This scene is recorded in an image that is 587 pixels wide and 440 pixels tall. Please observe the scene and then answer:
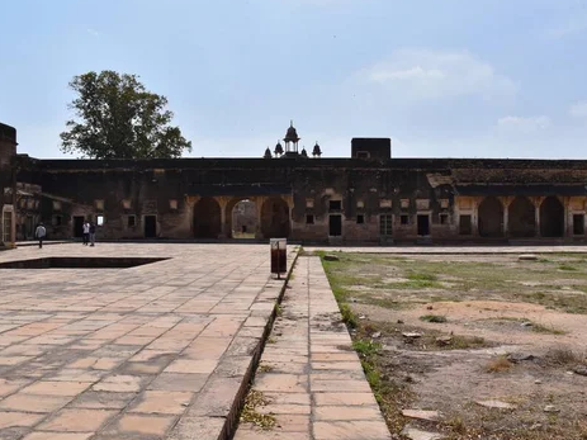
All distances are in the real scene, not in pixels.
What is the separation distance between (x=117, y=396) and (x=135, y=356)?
1042 millimetres

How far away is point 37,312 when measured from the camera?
22.4ft

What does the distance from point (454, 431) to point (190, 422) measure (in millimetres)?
1607

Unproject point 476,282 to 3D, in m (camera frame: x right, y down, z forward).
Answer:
(4.07, 1.38, 12.38)

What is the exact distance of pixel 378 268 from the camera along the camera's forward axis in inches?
638

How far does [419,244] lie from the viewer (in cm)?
3212

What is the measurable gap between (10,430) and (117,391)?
741 millimetres

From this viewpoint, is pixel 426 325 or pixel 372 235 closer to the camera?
pixel 426 325

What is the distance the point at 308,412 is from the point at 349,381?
2.47 ft

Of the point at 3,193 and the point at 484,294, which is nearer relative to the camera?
the point at 484,294

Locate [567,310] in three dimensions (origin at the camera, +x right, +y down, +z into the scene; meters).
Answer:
(4.13, 1.36, 8.31)

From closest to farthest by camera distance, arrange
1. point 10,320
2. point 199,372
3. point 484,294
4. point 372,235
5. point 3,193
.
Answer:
point 199,372 < point 10,320 < point 484,294 < point 3,193 < point 372,235

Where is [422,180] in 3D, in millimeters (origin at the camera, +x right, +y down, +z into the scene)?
(7730, -2347, 33340)

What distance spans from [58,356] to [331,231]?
28968 mm

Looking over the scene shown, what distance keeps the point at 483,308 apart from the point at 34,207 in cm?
2986

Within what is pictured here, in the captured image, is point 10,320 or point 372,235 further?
point 372,235

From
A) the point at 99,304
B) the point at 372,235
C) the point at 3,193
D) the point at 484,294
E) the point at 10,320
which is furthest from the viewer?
the point at 372,235

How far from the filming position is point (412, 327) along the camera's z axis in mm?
6850

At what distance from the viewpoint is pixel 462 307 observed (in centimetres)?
852

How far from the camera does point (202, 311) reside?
689 centimetres

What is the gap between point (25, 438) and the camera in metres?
2.89

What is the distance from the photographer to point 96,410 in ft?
10.9

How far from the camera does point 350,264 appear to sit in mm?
17237
